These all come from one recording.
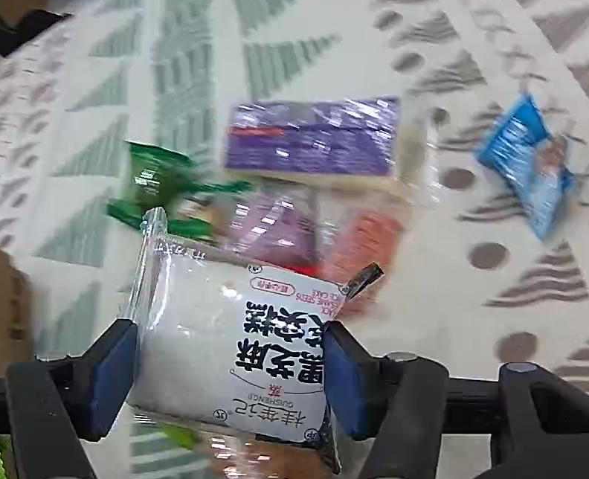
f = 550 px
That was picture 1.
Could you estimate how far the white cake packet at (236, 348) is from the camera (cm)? 13.6 cm, roughly.
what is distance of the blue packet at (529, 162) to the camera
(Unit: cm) The blue packet at (529, 162) sits about 22.7 cm away.
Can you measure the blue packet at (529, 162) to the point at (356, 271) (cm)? Around 9.1 cm, point to point.
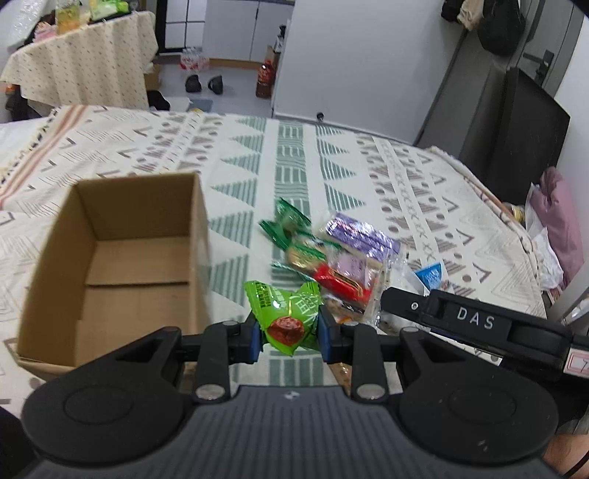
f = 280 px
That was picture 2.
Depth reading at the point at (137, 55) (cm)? Approximately 63.3 cm.
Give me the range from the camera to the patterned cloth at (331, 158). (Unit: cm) The patterned cloth at (331, 158) sits about 51.8 cm away.
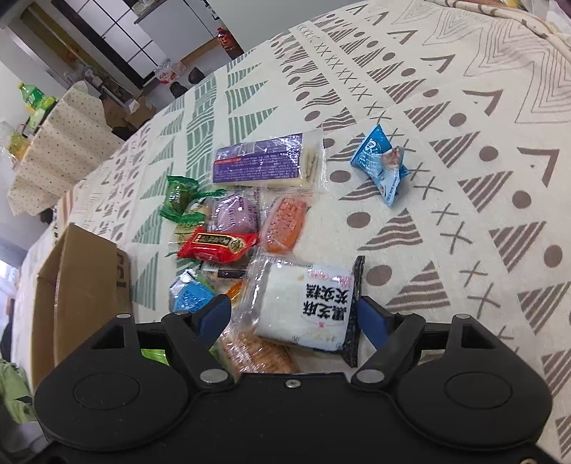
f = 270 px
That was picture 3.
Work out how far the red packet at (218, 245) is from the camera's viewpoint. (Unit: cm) Maybe 20.3 cm.
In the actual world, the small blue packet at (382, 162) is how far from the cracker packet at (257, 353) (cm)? Somewhere around 15.6 cm.
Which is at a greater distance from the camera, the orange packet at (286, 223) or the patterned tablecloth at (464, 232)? The orange packet is deeper.
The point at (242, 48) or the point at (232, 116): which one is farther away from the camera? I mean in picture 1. The more distant is the point at (242, 48).
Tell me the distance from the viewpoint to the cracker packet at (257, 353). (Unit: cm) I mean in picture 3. Somewhere near 15.7 cm.
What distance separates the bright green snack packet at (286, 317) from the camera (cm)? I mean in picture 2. It's 13.4 cm away.
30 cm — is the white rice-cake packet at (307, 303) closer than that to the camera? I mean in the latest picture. Yes.
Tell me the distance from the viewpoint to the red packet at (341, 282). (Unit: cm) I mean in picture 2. 29.3 cm.
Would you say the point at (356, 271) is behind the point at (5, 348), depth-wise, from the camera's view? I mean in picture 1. No.
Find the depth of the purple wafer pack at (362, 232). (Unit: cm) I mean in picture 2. Close to 36.2 cm.
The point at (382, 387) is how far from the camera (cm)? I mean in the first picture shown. Roughly 9.9 cm.
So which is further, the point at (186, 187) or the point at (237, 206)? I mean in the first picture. That's the point at (186, 187).
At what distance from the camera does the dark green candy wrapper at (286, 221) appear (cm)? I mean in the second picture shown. It's 34.8 cm away.
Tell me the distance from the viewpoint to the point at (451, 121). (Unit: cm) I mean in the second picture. Depth: 120.5 cm.
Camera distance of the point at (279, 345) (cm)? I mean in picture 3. About 16.2 cm.
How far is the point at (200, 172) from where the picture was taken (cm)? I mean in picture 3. About 31.8 cm.
